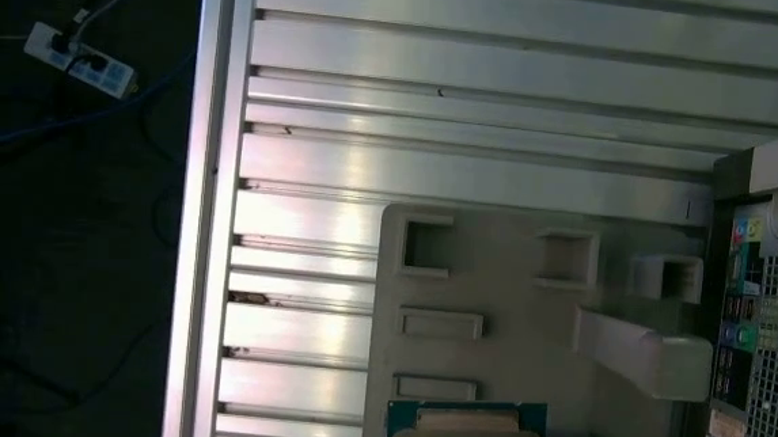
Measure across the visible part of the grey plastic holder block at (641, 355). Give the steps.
Actual size ~ 2.9 cm
Edge pixels: (634, 384), (648, 328)
Size in pixels = sqrt((648 - 634)**2 + (384 - 328)**2) = 58 px
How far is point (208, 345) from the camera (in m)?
0.37
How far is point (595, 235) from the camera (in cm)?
33.4
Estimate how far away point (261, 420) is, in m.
0.38
